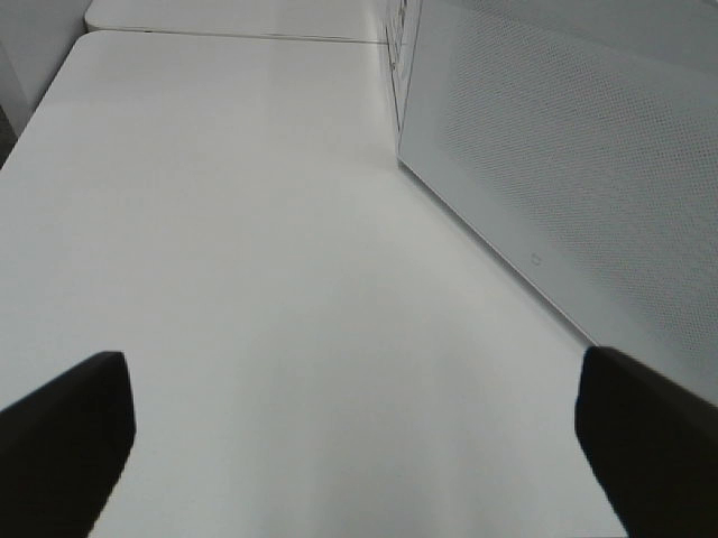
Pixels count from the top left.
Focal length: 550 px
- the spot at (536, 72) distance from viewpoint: 35.8 centimeters
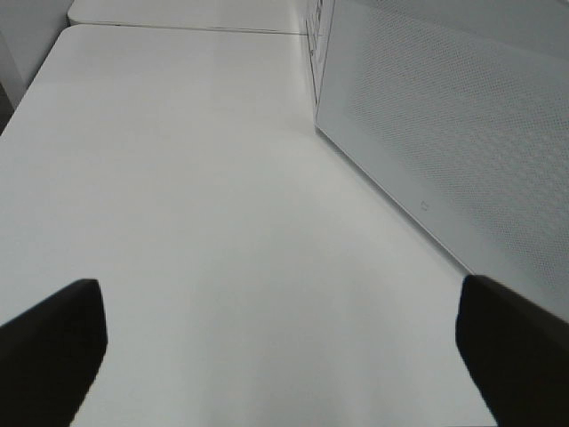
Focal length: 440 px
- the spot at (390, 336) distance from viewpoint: 35.0 centimeters
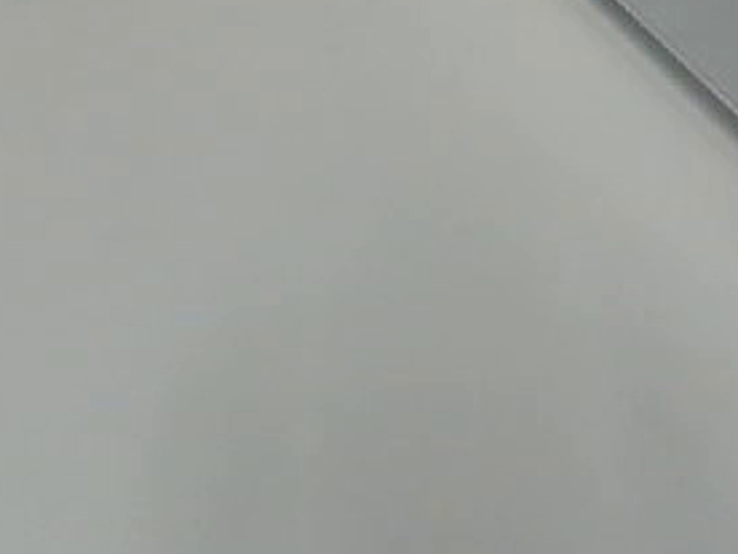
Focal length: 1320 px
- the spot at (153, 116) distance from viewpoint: 44.3 centimeters
